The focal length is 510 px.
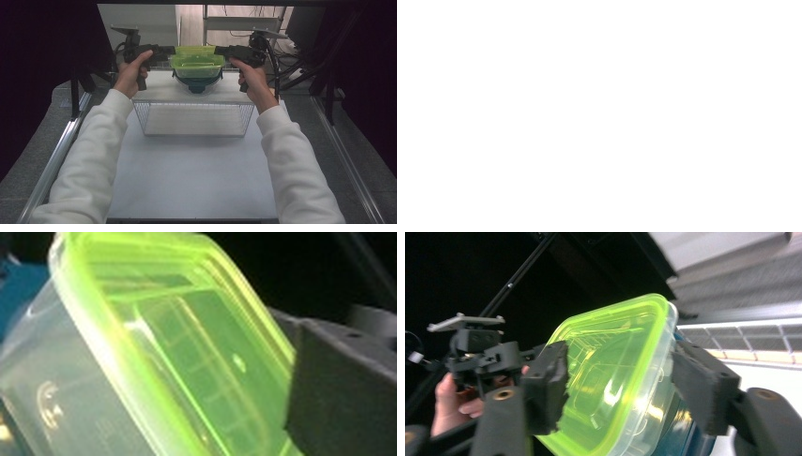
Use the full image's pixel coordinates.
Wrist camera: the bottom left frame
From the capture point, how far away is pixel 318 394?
4.08 inches

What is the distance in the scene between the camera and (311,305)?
50.11 inches

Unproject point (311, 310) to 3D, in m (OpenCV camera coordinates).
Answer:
(0.260, -0.079, 1.273)

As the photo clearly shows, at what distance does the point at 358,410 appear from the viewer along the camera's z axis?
0.092 meters

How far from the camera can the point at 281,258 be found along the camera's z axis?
1279mm

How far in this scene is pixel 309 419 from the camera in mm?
106

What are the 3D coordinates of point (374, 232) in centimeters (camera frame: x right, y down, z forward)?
(38.5, -24.7, 123.4)

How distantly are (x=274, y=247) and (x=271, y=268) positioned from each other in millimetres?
50

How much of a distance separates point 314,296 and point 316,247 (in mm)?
114

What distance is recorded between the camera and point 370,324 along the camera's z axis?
0.219m

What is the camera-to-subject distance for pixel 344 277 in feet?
4.106

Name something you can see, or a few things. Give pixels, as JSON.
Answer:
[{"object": "box", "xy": [159, 424]}]

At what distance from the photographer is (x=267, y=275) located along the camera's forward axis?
4.233ft
